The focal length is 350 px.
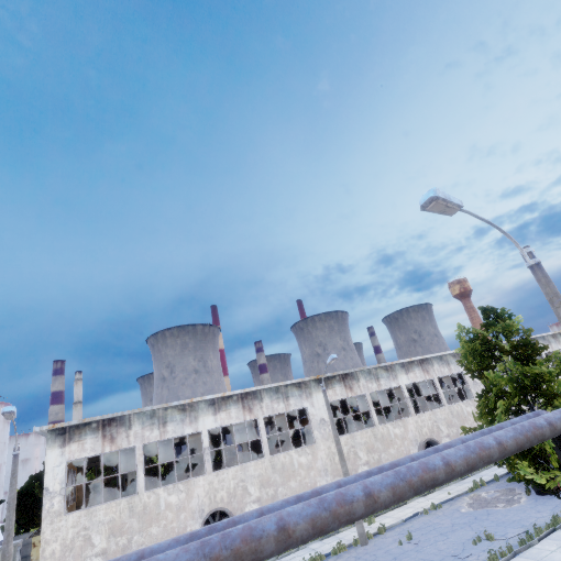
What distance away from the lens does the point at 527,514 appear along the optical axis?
1910 centimetres

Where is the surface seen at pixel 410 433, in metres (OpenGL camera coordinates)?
(11.04, -12.97, -30.36)

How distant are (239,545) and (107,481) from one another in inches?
1736

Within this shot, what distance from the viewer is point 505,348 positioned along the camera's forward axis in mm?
14545

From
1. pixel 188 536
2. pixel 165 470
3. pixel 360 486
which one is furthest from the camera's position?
pixel 165 470

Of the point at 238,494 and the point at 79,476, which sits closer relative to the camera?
the point at 238,494

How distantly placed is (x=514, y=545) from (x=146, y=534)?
18.8m

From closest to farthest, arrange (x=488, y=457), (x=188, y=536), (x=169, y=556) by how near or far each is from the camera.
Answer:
(x=169, y=556)
(x=188, y=536)
(x=488, y=457)

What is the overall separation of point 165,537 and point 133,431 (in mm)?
6121

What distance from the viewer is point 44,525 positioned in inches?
773

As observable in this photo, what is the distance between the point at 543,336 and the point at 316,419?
33.7m

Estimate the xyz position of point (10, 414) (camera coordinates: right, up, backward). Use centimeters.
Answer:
(-1168, -580, -1578)

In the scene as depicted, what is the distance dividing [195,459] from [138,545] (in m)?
27.1

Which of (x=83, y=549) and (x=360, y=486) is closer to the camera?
(x=360, y=486)

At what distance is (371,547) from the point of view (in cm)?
2034

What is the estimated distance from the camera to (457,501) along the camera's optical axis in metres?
24.4

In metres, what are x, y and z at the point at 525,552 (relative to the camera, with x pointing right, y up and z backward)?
(10.21, -11.34, -15.20)

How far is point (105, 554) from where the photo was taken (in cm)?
2006

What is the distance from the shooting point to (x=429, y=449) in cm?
942

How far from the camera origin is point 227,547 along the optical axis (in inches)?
232

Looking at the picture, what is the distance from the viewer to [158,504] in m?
21.9

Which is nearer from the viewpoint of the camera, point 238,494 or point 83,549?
point 83,549

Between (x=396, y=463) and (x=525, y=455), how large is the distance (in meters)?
5.98
